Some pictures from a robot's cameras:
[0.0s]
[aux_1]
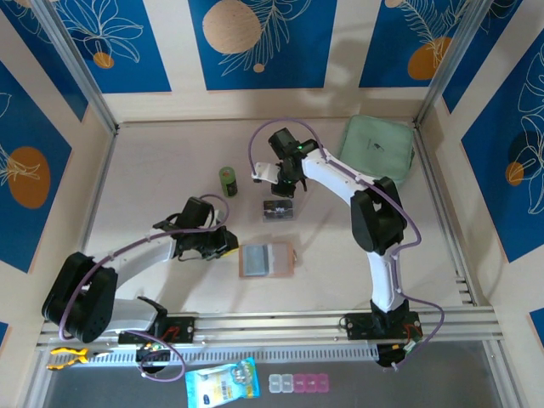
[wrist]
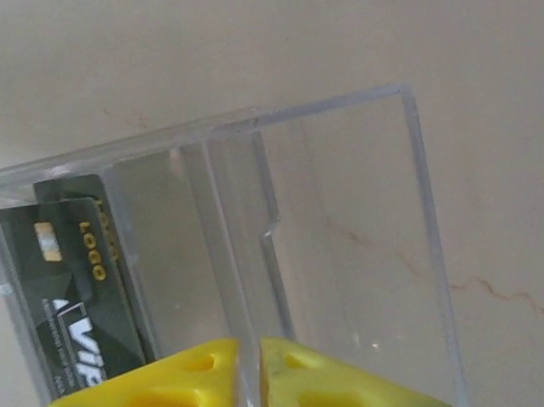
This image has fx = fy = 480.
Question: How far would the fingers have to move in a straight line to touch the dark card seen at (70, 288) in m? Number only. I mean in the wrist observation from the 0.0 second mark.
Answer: 0.057

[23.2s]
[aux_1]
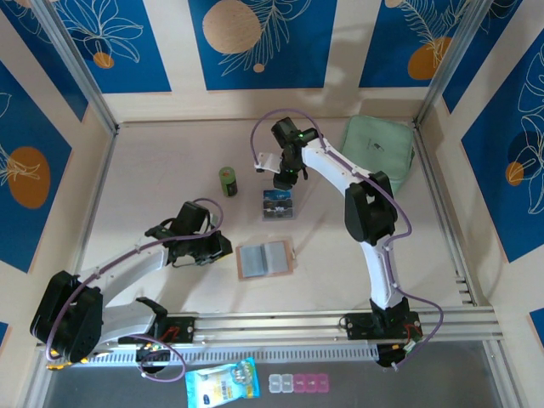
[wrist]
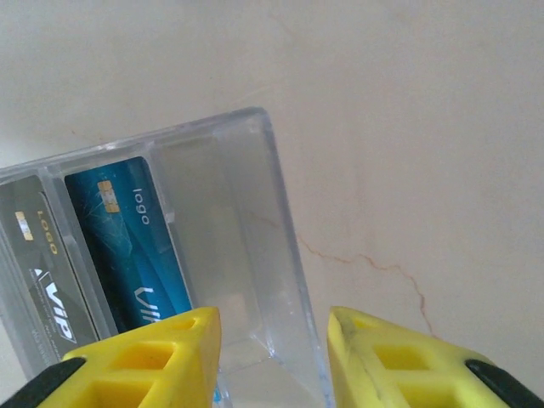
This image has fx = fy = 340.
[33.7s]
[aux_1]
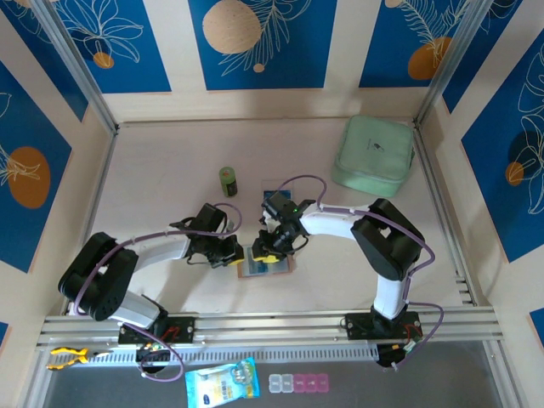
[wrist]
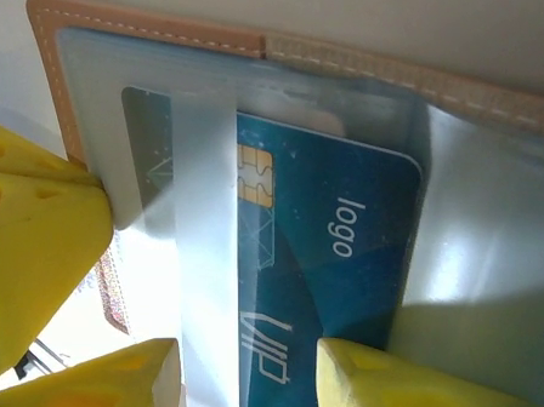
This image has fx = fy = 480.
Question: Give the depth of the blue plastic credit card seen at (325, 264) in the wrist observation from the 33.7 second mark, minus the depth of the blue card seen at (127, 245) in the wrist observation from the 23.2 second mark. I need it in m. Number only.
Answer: -0.030

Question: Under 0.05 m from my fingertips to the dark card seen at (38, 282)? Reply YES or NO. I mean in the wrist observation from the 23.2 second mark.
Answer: NO

